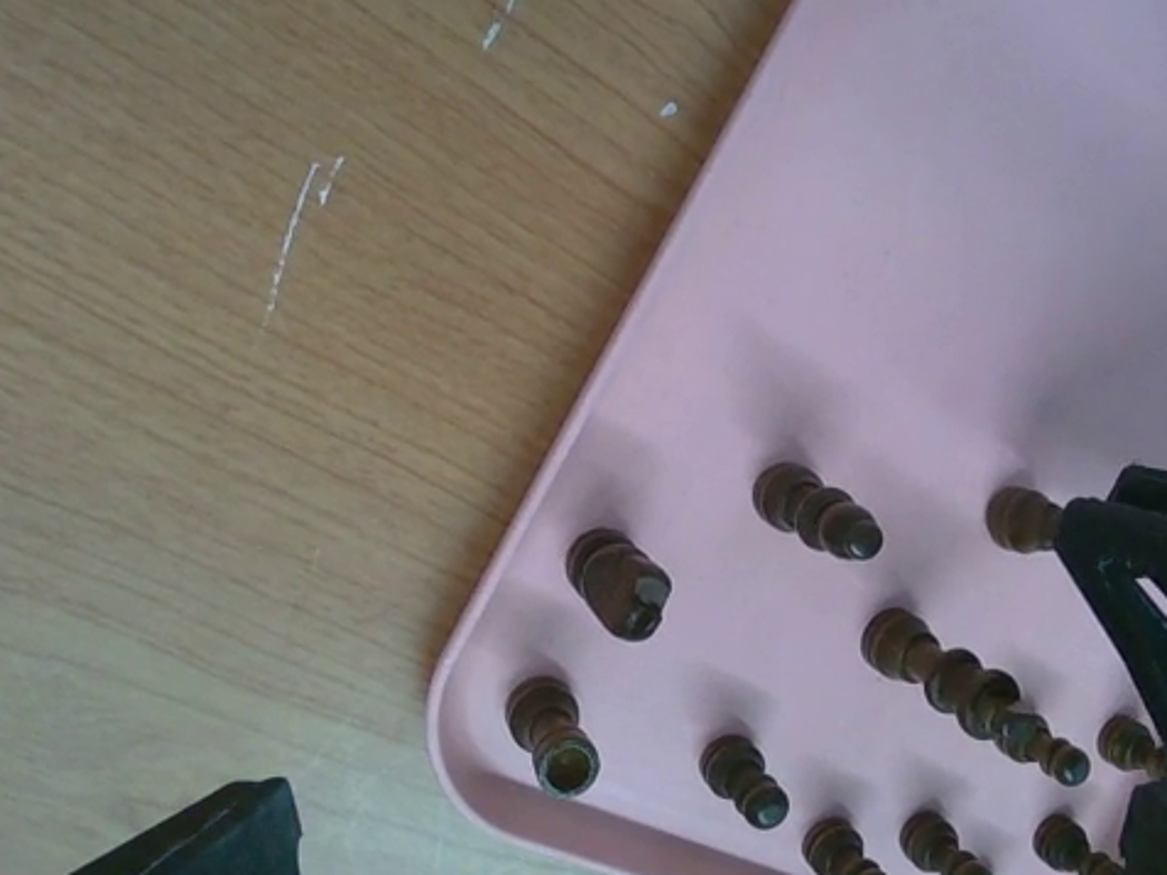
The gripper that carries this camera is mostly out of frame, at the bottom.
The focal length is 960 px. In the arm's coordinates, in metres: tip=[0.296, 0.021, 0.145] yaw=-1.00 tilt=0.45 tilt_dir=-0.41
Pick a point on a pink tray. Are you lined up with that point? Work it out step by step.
Pink tray: at (1082, 189)
Where the gripper would land: (505, 558)
Error right in the picture: about 0.156 m
Error up in the picture: about 0.083 m
Picture right, in the arm's axes = (cos(yaw), sin(yaw)) = (cos(-1.00), sin(-1.00)) = (0.540, -0.841)
Picture up, in the arm's axes = (-sin(yaw), cos(yaw)) = (0.841, 0.540)
Move = error right * picture right + error up * picture up = 0.156 * (0.540, -0.841) + 0.083 * (0.841, 0.540) = (0.154, -0.086) m
New position = tip + move = (0.296, 0.021) + (0.154, -0.086) = (0.450, -0.065) m
Distance to move = sqrt(0.154^2 + (-0.086)^2) = 0.176 m
Lined up (within 0.02 m)? 0.176 >= 0.02, so no
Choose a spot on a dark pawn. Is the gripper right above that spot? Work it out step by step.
Dark pawn: at (739, 778)
Where the gripper would land: (505, 558)
Error right in the picture: about 0.054 m
Error up in the picture: about -0.060 m
Picture right, in the arm's axes = (cos(yaw), sin(yaw)) = (cos(-1.00), sin(-1.00)) = (0.540, -0.841)
Picture up, in the arm's axes = (-sin(yaw), cos(yaw)) = (0.841, 0.540)
Move = error right * picture right + error up * picture up = 0.054 * (0.540, -0.841) + (-0.060) * (0.841, 0.540) = (-0.021, -0.078) m
New position = tip + move = (0.296, 0.021) + (-0.021, -0.078) = (0.275, -0.057) m
Distance to move = sqrt((-0.021)^2 + (-0.078)^2) = 0.081 m
Lined up (within 0.02 m)? 0.081 >= 0.02, so no
